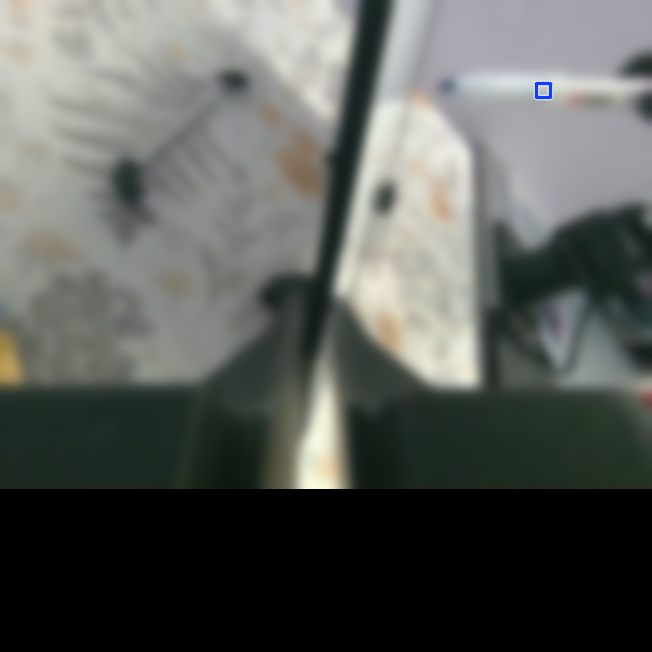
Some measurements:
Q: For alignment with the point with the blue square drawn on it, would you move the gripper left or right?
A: right
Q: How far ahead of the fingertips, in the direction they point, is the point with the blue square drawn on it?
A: 4 cm
